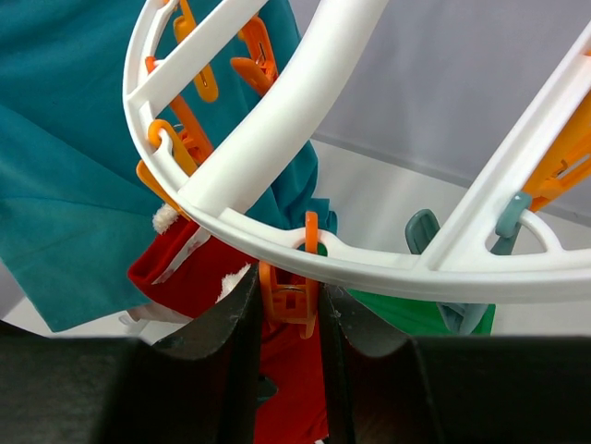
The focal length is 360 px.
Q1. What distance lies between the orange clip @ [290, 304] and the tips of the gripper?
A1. Straight-line range from the fingertips to the orange clip @ [290, 304]: 21 millimetres.

